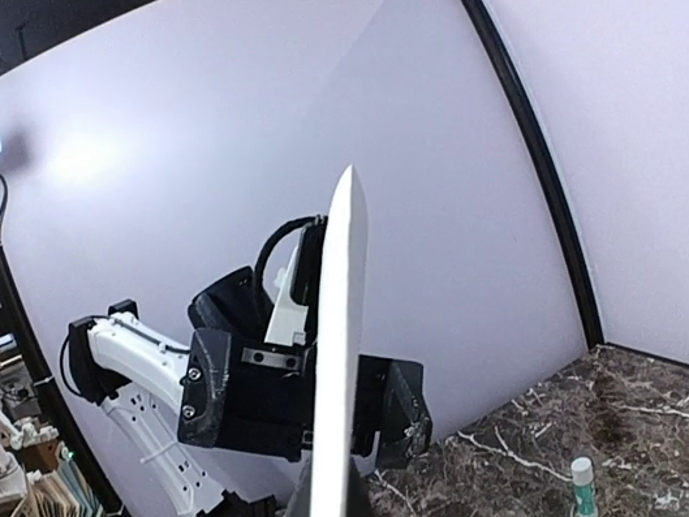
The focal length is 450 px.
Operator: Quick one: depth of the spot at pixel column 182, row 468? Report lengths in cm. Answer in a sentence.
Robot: The spot at pixel column 182, row 468 lies at roughly 49.8 cm from the camera.
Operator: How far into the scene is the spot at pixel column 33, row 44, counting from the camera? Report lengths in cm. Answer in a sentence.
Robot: The depth at the spot at pixel column 33, row 44 is 264.3 cm.
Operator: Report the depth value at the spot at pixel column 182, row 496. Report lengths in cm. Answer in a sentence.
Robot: Seen from the camera, the spot at pixel column 182, row 496 lies at a depth of 48.3 cm.
